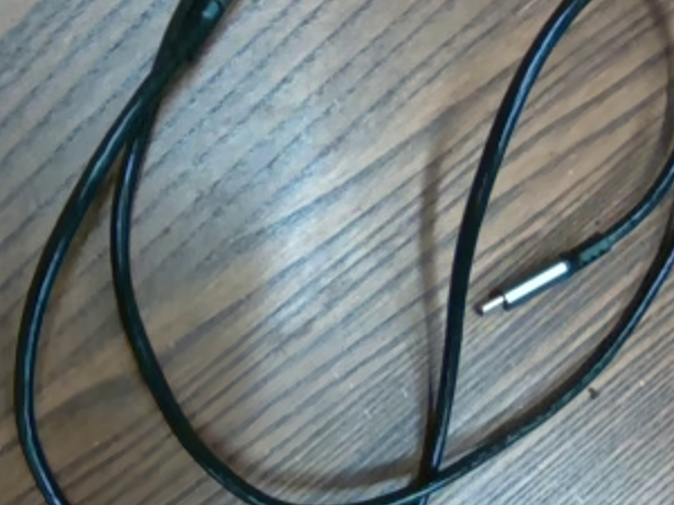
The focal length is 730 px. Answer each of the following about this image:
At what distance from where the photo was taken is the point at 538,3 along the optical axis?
0.227 m

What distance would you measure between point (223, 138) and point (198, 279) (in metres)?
0.041

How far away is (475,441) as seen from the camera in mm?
224

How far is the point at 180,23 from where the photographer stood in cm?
20.6

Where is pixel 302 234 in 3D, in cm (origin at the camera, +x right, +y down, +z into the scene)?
(-1.0, -0.5, 21.4)

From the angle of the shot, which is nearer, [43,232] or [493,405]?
[43,232]

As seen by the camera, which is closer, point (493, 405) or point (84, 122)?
point (84, 122)

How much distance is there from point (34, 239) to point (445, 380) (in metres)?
0.124

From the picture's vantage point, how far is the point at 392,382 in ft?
0.718

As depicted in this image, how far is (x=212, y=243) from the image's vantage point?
0.687 feet

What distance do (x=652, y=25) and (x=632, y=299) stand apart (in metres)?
0.087

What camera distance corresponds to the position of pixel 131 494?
8.06 inches

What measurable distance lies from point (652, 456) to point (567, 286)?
6.5cm

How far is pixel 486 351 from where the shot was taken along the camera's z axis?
8.83 inches

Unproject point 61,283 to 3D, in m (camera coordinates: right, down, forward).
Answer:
(-0.076, 0.009, 0.202)

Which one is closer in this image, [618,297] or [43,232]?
[43,232]

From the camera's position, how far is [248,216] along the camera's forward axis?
0.211 m
